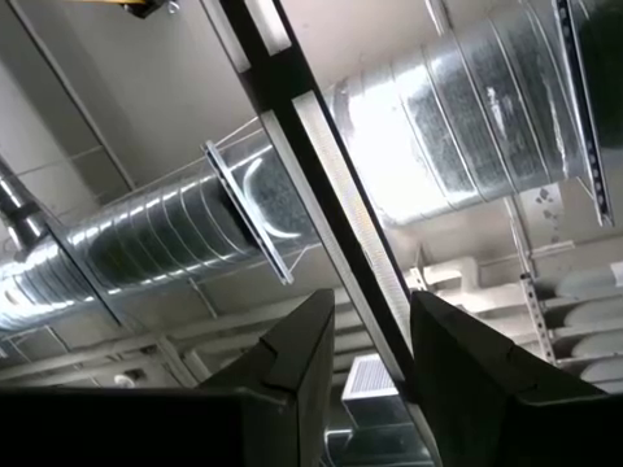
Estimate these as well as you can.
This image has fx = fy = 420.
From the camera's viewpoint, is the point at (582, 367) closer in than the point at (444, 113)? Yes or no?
No
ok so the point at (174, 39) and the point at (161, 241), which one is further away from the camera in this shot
The point at (174, 39)
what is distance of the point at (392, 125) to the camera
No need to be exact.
Around 94 cm
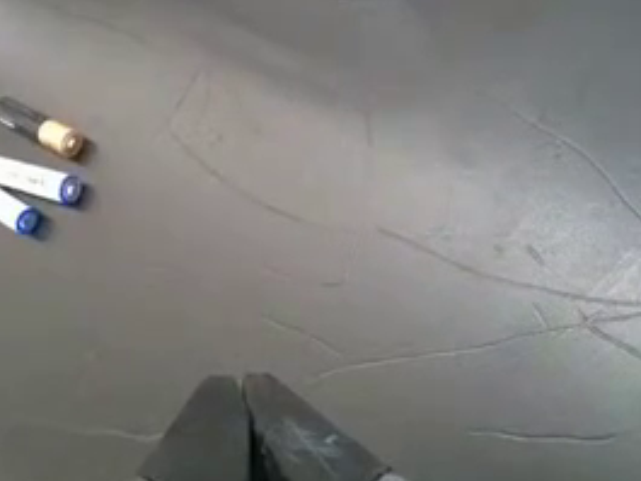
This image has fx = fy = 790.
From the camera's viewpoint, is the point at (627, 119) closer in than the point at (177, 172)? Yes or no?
Yes
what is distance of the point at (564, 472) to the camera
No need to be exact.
Around 20 cm
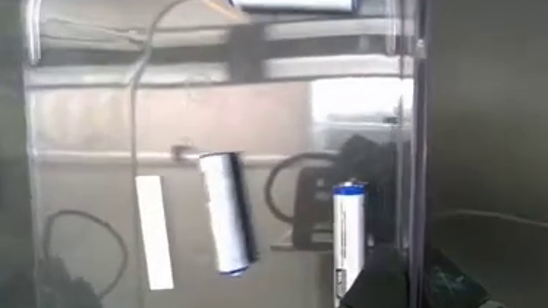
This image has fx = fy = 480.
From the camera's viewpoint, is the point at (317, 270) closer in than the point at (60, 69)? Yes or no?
Yes
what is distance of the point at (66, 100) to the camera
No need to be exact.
Around 19 cm
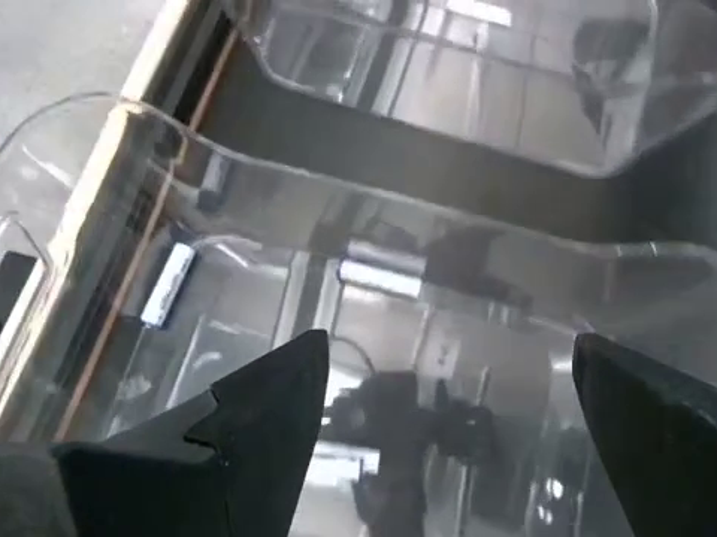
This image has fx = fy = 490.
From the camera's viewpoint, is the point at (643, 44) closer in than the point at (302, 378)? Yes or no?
No
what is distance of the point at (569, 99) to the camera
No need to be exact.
Around 28 cm
